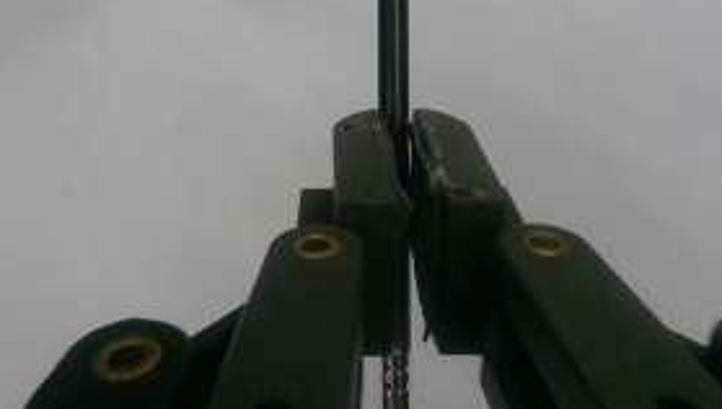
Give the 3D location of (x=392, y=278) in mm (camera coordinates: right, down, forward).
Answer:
(5, 11, 83)

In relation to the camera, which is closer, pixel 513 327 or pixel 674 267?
pixel 513 327

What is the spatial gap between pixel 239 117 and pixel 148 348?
164mm

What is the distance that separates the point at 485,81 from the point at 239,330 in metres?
0.183

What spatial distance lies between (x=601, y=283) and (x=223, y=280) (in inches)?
5.86

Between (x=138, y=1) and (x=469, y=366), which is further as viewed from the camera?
(x=138, y=1)

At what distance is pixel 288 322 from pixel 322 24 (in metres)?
0.191

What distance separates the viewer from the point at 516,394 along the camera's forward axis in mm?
74

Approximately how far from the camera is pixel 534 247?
0.250ft

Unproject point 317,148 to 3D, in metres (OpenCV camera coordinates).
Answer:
(-0.017, -0.021, 0.213)

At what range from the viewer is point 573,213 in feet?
0.667

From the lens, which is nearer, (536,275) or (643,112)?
(536,275)

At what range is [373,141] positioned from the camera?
9.9cm

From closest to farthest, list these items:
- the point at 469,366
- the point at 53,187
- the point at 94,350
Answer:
1. the point at 94,350
2. the point at 469,366
3. the point at 53,187

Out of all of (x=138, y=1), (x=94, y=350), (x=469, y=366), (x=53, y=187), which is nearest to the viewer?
(x=94, y=350)

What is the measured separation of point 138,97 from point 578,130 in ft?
0.564

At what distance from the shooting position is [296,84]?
222 mm

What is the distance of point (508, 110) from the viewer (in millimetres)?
218

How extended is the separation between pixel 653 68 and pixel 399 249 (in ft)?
0.621

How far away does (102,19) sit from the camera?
0.763 feet

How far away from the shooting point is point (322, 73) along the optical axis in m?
0.224

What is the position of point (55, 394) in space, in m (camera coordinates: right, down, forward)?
(-0.030, 0.019, 0.056)

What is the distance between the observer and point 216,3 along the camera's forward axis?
0.773 feet
